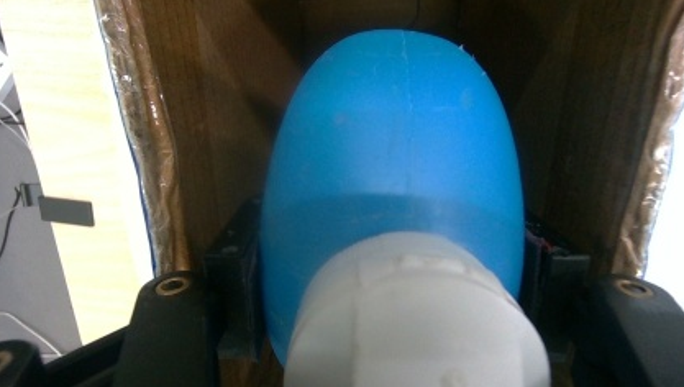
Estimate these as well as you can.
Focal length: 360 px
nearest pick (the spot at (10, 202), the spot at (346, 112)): The spot at (346, 112)
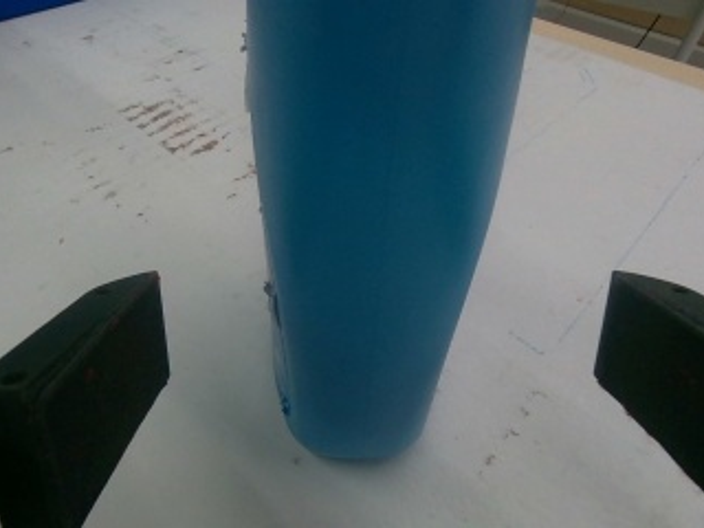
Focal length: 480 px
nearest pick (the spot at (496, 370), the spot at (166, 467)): The spot at (166, 467)
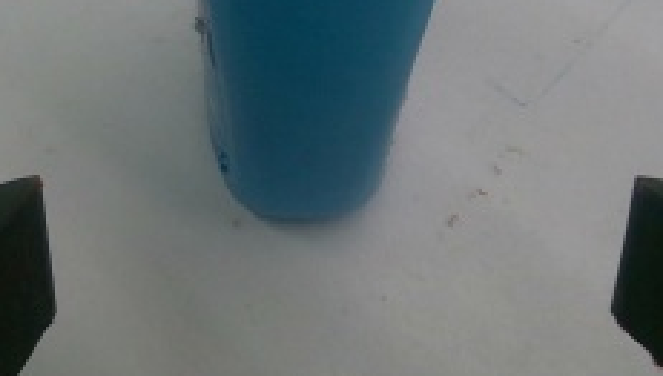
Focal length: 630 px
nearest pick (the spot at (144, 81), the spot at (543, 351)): The spot at (543, 351)
